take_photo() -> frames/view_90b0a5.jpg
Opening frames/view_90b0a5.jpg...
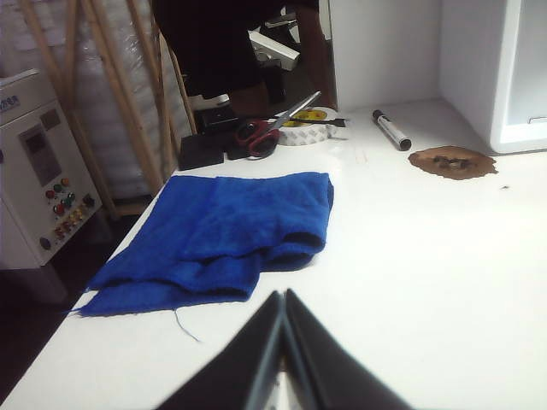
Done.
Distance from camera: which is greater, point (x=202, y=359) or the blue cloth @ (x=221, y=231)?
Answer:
The blue cloth @ (x=221, y=231)
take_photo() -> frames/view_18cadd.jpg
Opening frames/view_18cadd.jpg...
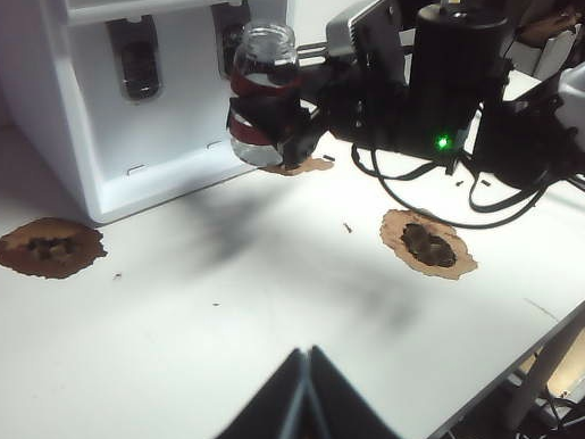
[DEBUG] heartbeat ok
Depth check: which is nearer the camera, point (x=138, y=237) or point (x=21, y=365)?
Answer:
Point (x=21, y=365)
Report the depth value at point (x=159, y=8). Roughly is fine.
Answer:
Around 447 mm
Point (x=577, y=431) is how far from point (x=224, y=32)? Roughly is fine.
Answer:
Around 1162 mm
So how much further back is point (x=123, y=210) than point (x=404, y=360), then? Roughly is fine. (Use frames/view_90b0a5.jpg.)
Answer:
Around 2113 mm
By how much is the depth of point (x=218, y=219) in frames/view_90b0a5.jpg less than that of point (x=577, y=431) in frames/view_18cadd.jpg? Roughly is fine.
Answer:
734 mm
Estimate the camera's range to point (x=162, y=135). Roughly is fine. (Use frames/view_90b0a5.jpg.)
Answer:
Around 2480 mm
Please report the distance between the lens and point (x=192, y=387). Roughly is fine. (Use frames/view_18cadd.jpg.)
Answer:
Around 420 mm
